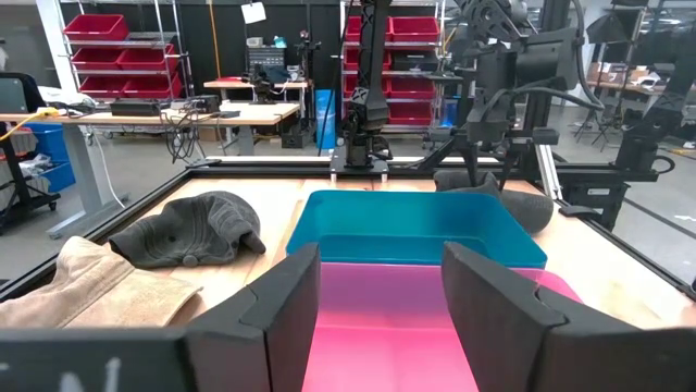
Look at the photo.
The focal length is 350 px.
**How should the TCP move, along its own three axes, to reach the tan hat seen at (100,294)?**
24.4 cm to the left; 13.9 cm down; 17.8 cm forward

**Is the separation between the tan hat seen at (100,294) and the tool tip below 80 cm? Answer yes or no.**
yes

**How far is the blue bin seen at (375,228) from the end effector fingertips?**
41.3 cm

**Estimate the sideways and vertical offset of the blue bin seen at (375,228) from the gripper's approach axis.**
2.5 cm to the right; 16.2 cm down

